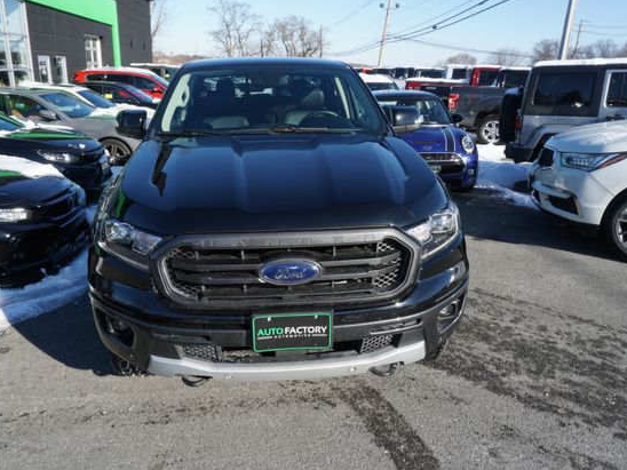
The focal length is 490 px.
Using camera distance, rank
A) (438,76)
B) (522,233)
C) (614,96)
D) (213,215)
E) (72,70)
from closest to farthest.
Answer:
(213,215) < (522,233) < (614,96) < (72,70) < (438,76)

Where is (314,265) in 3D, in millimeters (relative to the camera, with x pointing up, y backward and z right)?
(-134, -2121, 1)

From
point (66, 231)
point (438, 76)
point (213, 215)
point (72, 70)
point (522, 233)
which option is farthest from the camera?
point (438, 76)

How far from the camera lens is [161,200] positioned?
2.26 meters

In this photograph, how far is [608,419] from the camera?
2.63 meters

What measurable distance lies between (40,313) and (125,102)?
10.7 meters

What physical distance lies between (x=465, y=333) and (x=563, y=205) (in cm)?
249

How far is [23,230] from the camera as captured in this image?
3740 mm

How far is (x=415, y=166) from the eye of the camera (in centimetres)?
277

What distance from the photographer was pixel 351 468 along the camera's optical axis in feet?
7.35

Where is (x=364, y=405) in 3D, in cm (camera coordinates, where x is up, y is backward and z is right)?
(-93, -267, 28)

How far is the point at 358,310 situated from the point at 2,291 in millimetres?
3208

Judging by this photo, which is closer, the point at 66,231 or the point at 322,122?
the point at 322,122

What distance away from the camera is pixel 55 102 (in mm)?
8900

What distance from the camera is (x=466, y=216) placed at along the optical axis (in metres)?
6.57

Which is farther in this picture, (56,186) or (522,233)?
(522,233)

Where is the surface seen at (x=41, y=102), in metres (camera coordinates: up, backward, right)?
(2.36, -8.45, -4.83)

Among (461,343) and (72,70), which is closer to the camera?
(461,343)

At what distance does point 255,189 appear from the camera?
2.32 metres

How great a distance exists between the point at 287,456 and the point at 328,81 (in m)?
2.71

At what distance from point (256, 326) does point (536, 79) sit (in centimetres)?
795

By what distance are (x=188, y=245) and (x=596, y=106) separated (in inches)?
316

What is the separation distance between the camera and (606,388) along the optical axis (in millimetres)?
2904
